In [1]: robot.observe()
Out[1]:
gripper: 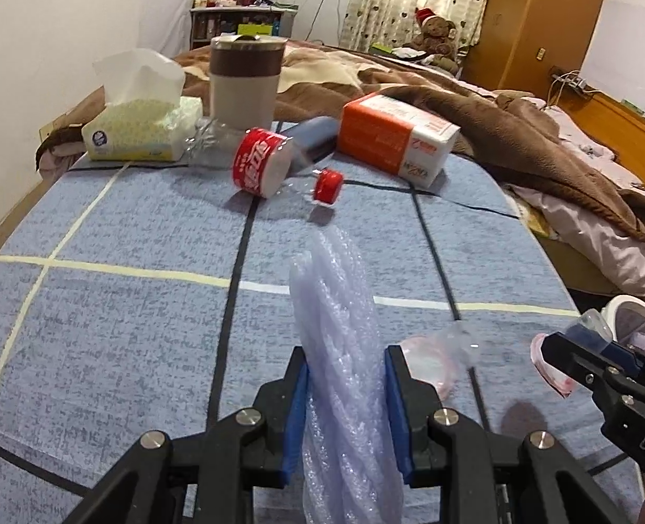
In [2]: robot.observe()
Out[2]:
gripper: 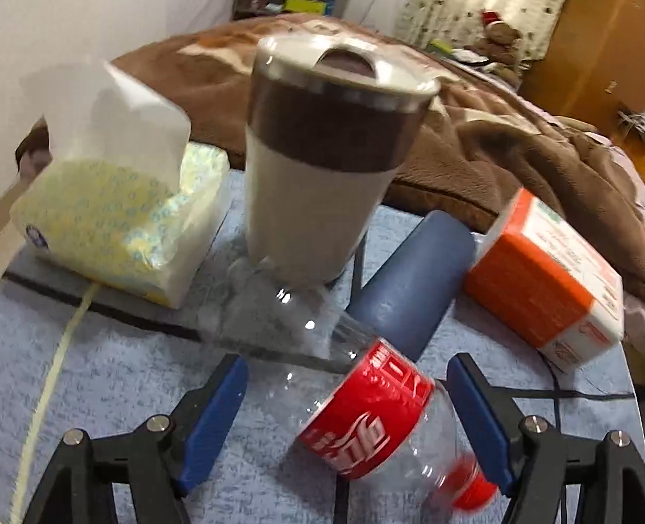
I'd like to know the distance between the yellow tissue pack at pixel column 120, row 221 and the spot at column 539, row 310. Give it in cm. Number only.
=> 26.2
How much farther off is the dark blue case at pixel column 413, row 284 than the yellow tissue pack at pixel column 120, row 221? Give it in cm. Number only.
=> 5.2
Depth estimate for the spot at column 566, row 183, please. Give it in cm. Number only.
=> 44.7
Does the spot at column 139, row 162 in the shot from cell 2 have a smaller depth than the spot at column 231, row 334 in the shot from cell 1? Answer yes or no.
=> yes
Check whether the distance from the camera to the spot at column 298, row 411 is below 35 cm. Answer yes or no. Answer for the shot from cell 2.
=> yes
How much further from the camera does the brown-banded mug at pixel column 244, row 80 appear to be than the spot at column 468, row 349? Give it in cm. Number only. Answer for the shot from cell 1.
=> 9.1
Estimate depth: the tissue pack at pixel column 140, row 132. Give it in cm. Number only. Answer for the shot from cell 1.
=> 29.1
